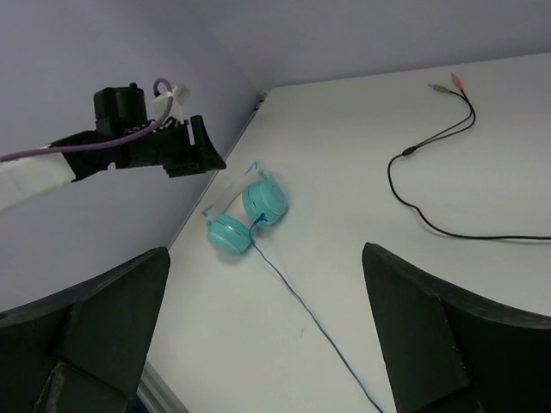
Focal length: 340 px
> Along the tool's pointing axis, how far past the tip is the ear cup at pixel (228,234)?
It's 26.1 cm.
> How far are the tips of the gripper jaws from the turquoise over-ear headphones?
I estimate 42.9 cm.
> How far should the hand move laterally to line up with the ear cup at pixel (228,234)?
Around 7.7 cm left.
